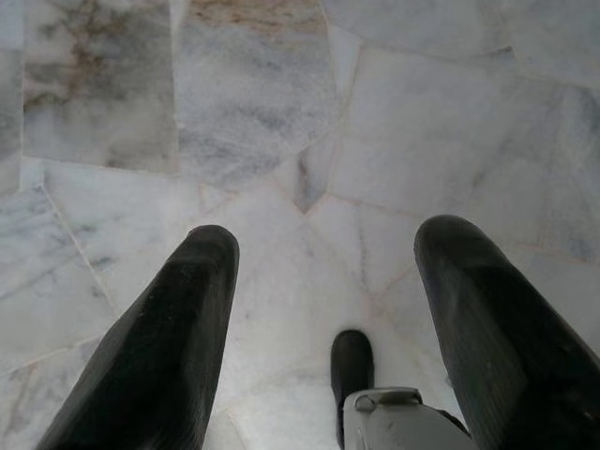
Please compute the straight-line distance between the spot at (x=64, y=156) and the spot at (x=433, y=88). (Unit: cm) 70.0
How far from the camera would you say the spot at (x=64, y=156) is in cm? 71.4
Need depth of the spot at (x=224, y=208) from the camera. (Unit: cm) 67.7
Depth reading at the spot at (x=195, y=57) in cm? 72.7
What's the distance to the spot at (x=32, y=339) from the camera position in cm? 66.5
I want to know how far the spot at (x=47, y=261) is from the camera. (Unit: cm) 68.4
